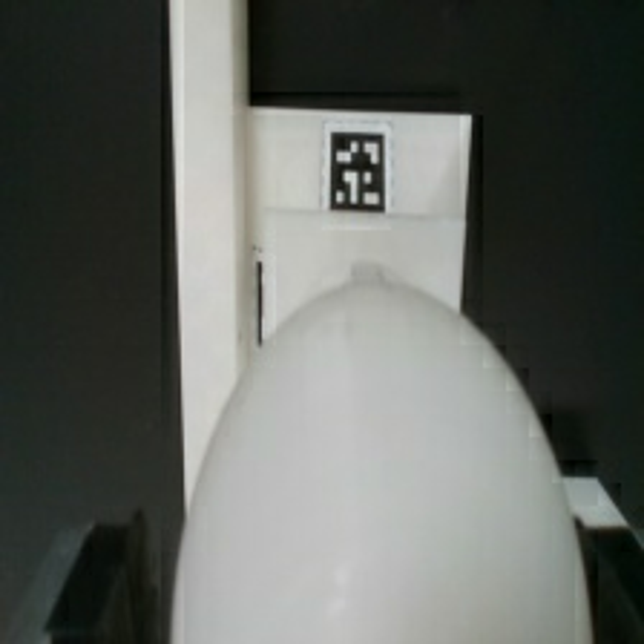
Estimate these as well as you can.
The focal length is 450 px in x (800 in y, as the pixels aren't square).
- the spot at 277,228-the spot at 104,234 closer to camera: the spot at 277,228
- more distant: the spot at 242,274 or the spot at 332,268: the spot at 242,274
- sensor-to-spot at 56,148 distance: 18.8cm
- front-most of the spot at 44,521, the spot at 222,286: the spot at 222,286
